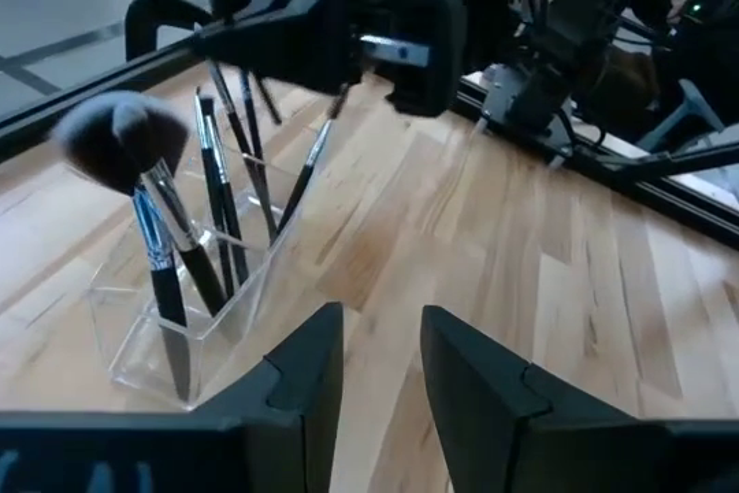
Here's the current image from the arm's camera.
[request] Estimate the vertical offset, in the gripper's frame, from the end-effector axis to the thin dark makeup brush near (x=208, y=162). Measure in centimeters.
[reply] 1.6 cm up
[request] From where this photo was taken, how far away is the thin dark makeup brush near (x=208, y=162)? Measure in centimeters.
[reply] about 25.8 cm
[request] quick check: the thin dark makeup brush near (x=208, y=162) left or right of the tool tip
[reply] left
